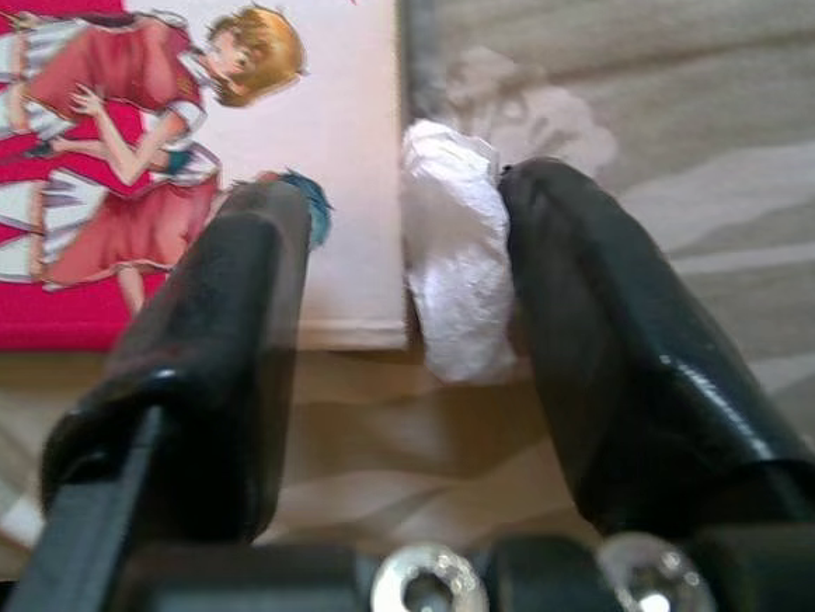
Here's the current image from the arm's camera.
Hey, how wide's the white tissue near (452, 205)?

about 2.0 cm

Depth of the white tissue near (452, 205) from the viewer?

about 10.6 cm

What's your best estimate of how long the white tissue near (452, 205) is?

about 5.0 cm

